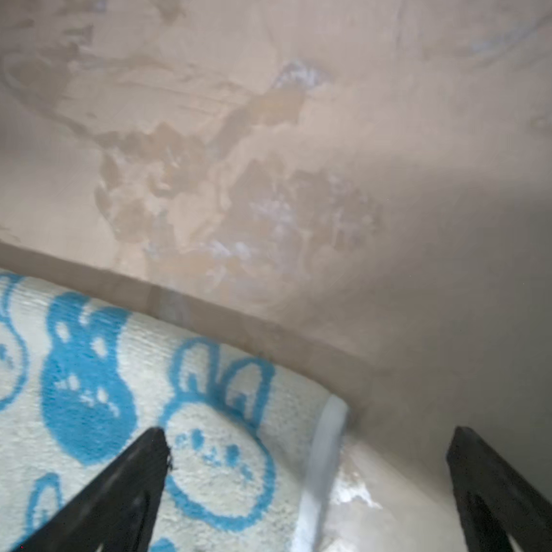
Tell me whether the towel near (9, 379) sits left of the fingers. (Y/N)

Y

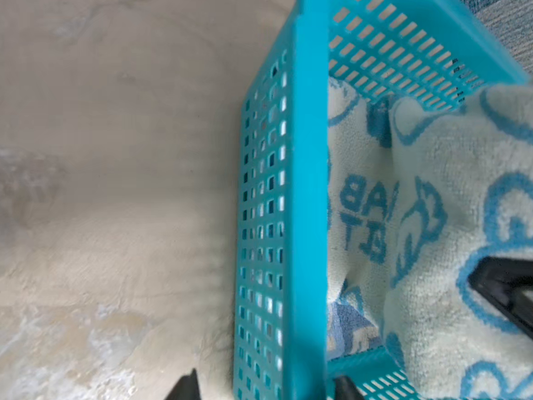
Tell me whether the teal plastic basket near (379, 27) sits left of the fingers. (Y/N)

N

